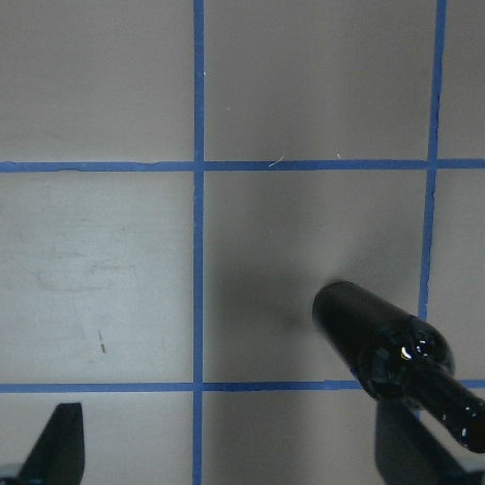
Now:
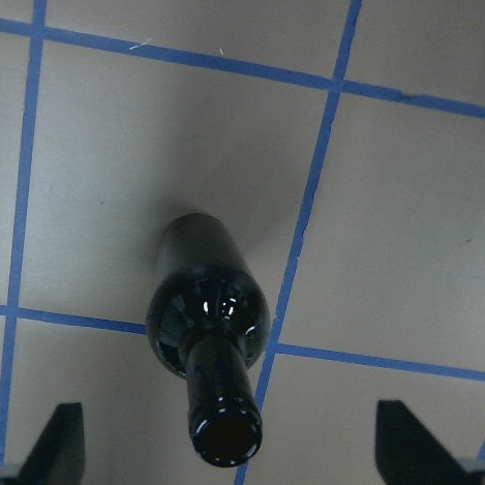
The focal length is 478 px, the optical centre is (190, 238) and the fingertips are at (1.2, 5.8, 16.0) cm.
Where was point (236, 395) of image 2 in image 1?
[476, 402]
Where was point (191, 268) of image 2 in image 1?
[378, 325]
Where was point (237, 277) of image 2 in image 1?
[416, 324]
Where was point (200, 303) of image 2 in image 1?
[399, 349]
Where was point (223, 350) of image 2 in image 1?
[442, 376]
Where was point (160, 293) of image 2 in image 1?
[364, 348]
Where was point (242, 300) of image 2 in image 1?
[429, 340]
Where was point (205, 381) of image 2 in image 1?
[447, 398]
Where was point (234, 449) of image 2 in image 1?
out of view
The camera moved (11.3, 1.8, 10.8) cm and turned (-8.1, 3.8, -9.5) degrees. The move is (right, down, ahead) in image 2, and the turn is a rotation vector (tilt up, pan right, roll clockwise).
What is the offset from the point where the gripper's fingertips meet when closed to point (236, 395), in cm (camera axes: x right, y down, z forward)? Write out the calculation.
Same point in image 1: (476, 402)
Lens distortion: small
Without the rotation = (476, 402) rotated by (8.1, -3.8, 9.5) degrees = (401, 364)
Parallax in x = 401 − 236 = 165 px
Pixels from centre = 401 − 190 = 211 px
Depth = (focal length × move right − pixels from centre × move ahead) ÷ parallax = (478 × 11.3 − 211 × 10.8) ÷ 165 = (5401.4 − 2278.8) ÷ 165 = 3122.6 ÷ 165 = 18.9 cm
Right of the camera = (x − centre x) × depth ÷ focal length = (236 − 190) × 18.9 ÷ 478 = 1.8 cm
Down from the camera = (y − centre y) × depth ÷ focal length = (395 − 238) × 18.9 ÷ 478 = 6.2 cm
Offset = (right, down, depth) − fingertips = (1.8, 6.2, 18.9) − (1.2, 5.8, 16.0) = (0.6, 0.4, 2.9) cm
Would closing now pinch that exact spot? no
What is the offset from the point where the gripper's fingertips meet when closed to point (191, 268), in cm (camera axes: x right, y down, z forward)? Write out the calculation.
Same point in image 1: (378, 325)
Lens distortion: small
Without the rotation = (378, 325) rotated by (8.1, -3.8, 9.5) degrees = (329, 281)
Parallax in x = 329 − 191 = 138 px
Pixels from centre = 329 − 190 = 139 px
Depth = (focal length × move right − pixels from centre × move ahead) ÷ parallax = (478 × 11.3 − 139 × 10.8) ÷ 138 = (5401.4 − 1501.2) ÷ 138 = 3900.2 ÷ 138 = 28.3 cm
Right of the camera = (x − centre x) × depth ÷ focal length = (191 − 190) × 28.3 ÷ 478 = 0.1 cm
Down from the camera = (y − centre y) × depth ÷ focal length = (268 − 238) × 28.3 ÷ 478 = 1.8 cm
Offset = (right, down, depth) − fingertips = (0.1, 1.8, 28.3) − (1.2, 5.8, 16.0) = (-1.1, -4.0, 12.3) cm
Would closing now pinch that exact spot? no
